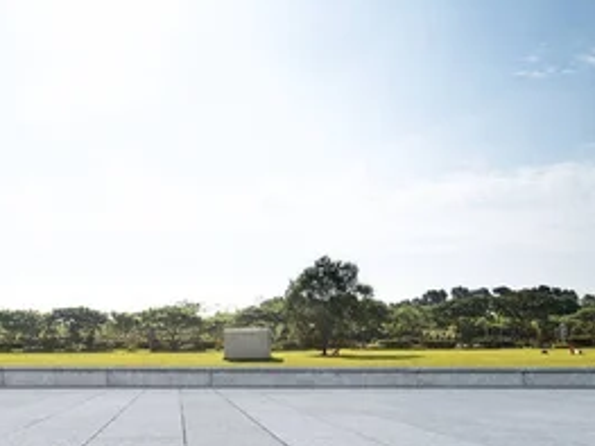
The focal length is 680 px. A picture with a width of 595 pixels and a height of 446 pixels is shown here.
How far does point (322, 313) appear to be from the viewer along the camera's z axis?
70856 mm

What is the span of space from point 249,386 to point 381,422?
11.6m

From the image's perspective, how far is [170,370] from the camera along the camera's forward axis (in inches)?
928

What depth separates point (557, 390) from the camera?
24.6 metres

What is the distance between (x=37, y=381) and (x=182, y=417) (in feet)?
37.8

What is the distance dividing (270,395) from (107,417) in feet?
28.8

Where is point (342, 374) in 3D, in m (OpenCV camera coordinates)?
(1.45, 5.47, 24.73)

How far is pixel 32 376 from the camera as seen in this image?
2250 cm

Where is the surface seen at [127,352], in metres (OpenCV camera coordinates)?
(-18.78, 14.42, 72.76)

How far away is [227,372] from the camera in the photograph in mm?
24150

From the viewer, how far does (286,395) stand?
70.1 ft

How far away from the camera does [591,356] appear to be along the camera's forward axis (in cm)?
5820

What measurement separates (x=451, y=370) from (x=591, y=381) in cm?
482

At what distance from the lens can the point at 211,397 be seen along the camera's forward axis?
1969 centimetres

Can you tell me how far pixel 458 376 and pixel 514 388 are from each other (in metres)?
1.83

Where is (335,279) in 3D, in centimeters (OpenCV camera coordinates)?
(358, 622, 7331)

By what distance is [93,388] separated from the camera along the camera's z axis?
2257 centimetres

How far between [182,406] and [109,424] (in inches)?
173
